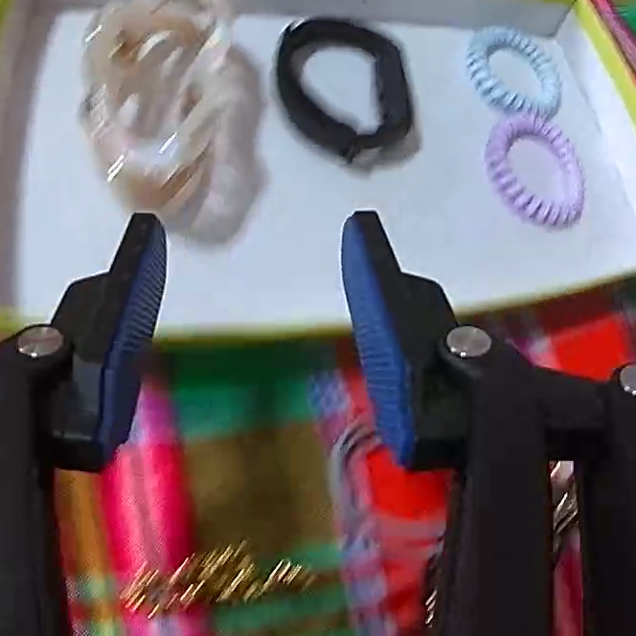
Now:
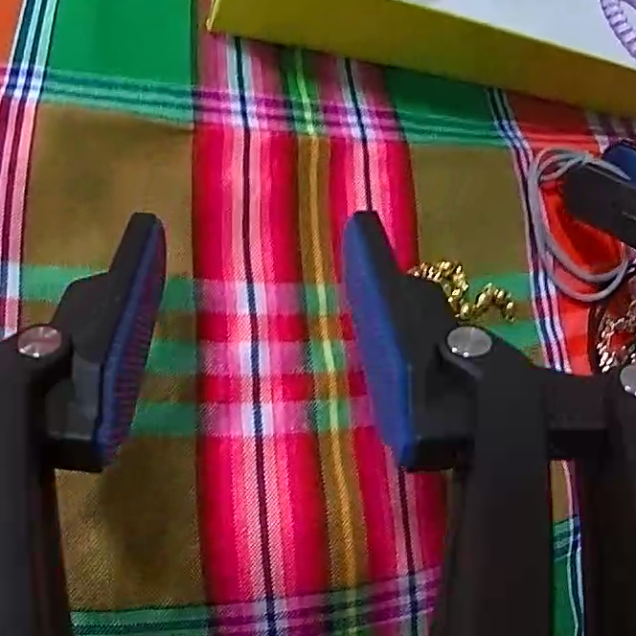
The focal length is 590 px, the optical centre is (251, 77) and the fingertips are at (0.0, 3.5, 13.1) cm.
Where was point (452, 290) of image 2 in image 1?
[235, 573]
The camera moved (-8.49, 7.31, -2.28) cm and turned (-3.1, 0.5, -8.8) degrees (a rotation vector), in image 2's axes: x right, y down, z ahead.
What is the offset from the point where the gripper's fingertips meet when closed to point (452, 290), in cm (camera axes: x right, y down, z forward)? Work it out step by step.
Same point in image 1: (235, 573)
Lens distortion: too large to triangulate
Estimated depth: about 15.6 cm
Right of the camera: about 5.8 cm
Down from the camera: about 6.2 cm
Offset = (right, down, depth) - fingertips = (5.8, 6.2, 15.6) - (0.0, 3.5, 13.1) = (5.8, 2.7, 2.5) cm
Is that point where the fingertips would close? no
